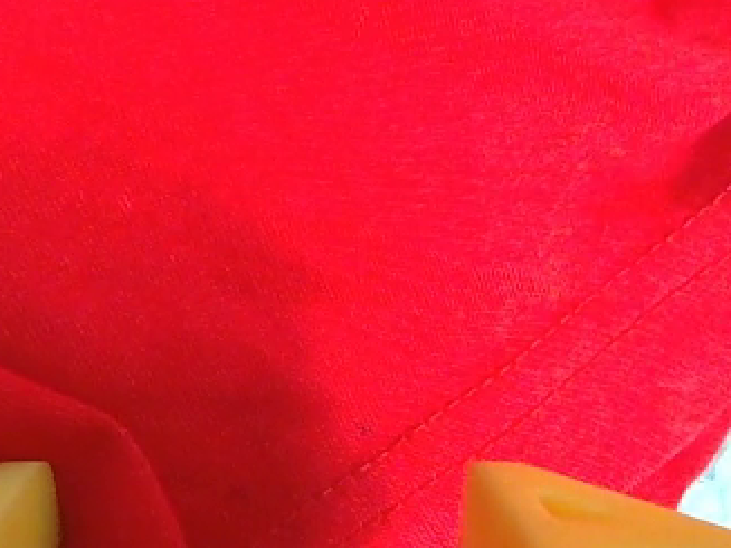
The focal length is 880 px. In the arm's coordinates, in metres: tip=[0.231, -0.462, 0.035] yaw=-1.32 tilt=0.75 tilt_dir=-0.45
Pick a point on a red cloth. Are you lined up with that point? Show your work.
Red cloth: at (258, 86)
Where the gripper would land if it went straight down: (199, 485)
Offset right in the image ≈ 0.006 m
Offset up in the image ≈ 0.048 m
Image right, in the arm's axes = (cos(yaw), sin(yaw)) = (cos(-1.32), sin(-1.32)) = (0.248, -0.969)
Image up, in the arm's axes = (-sin(yaw), cos(yaw)) = (0.969, 0.248)
Move = offset right · image right + offset up · image up = 0.006 · (0.248, -0.969) + 0.048 · (0.969, 0.248) = (0.048, 0.006) m
Goal = tip + move = (0.231, -0.462) + (0.048, 0.006) = (0.279, -0.456) m
Distance to move = √(0.048² + 0.006²) = 0.048 m
Lined up (within 0.02 m)? 0.048 ≥ 0.02, so no
